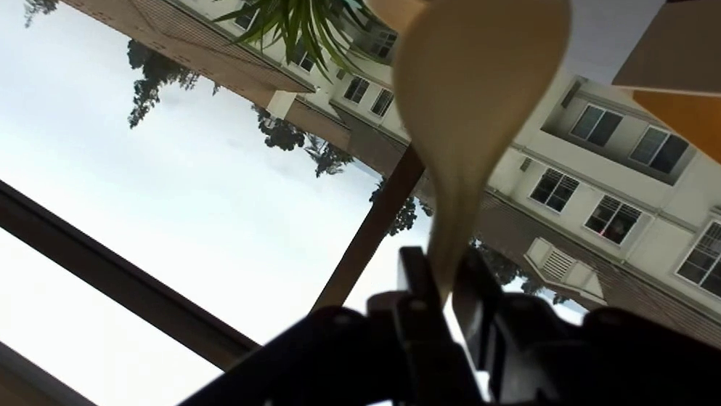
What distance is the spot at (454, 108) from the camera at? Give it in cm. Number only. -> 15.3
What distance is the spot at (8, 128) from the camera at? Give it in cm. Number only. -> 168.3
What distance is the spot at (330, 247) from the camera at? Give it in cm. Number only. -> 159.7
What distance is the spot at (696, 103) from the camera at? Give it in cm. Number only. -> 43.0
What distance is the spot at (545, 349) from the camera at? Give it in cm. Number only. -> 10.1
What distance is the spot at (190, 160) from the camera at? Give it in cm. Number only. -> 160.7
